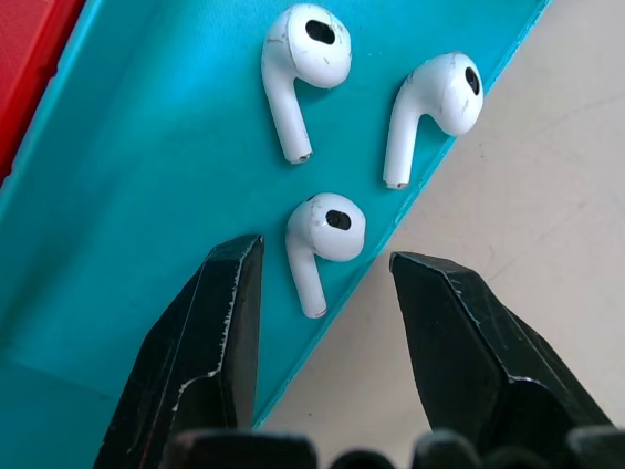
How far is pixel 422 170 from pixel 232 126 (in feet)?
0.150

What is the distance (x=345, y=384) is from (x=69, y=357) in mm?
68

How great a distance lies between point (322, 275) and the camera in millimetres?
106

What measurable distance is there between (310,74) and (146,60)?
0.035 metres

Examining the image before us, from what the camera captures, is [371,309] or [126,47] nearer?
[126,47]

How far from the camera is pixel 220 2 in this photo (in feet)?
0.286

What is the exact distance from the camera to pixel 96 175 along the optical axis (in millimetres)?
93

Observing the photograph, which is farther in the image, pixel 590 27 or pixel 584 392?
pixel 590 27

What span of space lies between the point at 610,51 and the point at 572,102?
1.4cm

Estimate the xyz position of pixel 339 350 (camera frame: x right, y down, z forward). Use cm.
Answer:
(0.6, 2.8, 10.8)

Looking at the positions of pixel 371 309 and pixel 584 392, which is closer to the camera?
pixel 584 392

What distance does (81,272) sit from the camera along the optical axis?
0.098m

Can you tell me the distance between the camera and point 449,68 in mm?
89

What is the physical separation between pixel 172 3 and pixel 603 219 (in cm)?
11.8

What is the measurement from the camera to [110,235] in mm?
98

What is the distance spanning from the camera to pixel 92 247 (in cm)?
9.7

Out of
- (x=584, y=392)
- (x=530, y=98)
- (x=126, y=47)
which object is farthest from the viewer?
(x=530, y=98)

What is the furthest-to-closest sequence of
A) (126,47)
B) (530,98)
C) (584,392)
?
(530,98) → (126,47) → (584,392)

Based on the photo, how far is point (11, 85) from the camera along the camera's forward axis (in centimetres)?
6.8

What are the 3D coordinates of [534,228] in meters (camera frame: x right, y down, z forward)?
(0.057, -0.002, 0.114)

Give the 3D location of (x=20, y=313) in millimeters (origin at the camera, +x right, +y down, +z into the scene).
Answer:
(-67, 18, 97)

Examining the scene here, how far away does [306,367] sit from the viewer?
0.356ft

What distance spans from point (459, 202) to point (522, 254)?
0.080 feet
